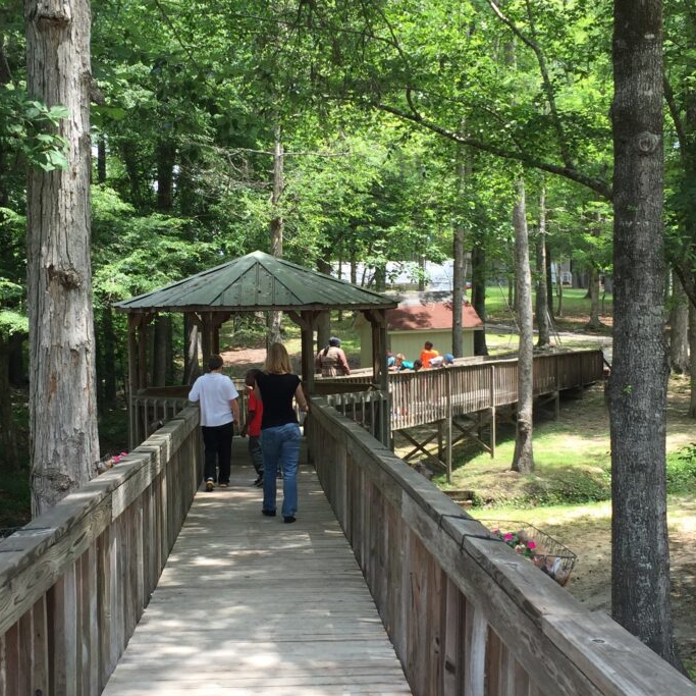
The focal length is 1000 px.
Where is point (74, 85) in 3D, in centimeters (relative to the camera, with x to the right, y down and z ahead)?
(-196, -188, 725)

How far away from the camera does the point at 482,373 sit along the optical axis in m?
26.1

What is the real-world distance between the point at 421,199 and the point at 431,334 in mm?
10570

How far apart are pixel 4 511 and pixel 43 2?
1825 centimetres

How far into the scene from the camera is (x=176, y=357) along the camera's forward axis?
3936cm

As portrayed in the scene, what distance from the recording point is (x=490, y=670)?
3223mm

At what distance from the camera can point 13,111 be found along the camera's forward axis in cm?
634

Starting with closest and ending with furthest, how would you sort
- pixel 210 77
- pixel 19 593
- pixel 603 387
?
pixel 19 593, pixel 210 77, pixel 603 387

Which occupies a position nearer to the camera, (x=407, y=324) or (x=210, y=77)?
(x=210, y=77)

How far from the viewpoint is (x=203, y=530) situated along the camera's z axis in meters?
9.19

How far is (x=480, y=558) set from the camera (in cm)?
325

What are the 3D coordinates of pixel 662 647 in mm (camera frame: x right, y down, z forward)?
(2657, 2528, 8421)

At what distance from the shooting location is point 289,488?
30.6ft

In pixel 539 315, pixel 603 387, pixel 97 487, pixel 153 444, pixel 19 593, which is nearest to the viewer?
pixel 19 593

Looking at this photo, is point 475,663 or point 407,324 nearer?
point 475,663

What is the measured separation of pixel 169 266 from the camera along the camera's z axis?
2391 cm

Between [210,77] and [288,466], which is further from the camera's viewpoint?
[210,77]

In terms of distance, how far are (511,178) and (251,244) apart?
39.9ft

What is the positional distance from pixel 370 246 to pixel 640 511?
2473 cm

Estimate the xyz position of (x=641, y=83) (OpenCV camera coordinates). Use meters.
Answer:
(2.30, -2.07, 7.93)

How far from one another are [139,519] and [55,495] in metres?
1.31

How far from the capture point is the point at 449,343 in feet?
123

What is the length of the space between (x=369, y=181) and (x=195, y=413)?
1918 cm
